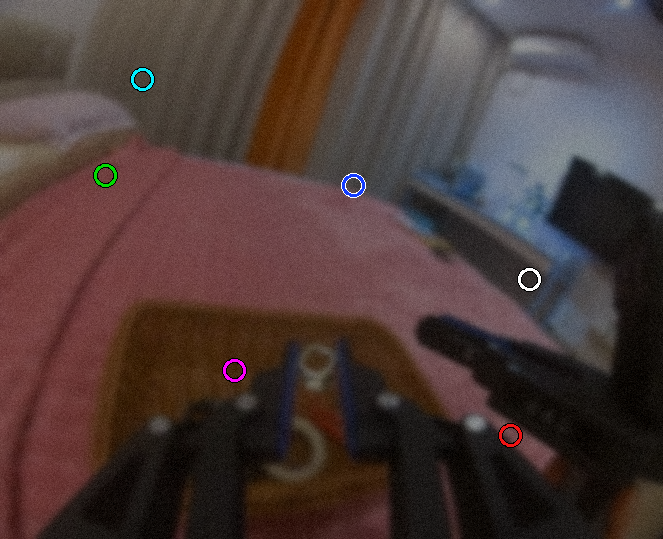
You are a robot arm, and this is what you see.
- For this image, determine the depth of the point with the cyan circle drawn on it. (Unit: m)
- 1.180 metres.
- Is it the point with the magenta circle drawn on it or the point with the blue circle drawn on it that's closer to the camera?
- The point with the magenta circle drawn on it.
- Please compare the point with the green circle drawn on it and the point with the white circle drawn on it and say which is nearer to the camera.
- The point with the green circle drawn on it.
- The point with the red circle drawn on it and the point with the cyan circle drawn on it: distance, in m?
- 2.207 metres.
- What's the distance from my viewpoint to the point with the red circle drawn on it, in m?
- 0.290 metres.
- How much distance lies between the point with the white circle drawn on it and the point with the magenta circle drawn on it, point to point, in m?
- 1.691 metres.
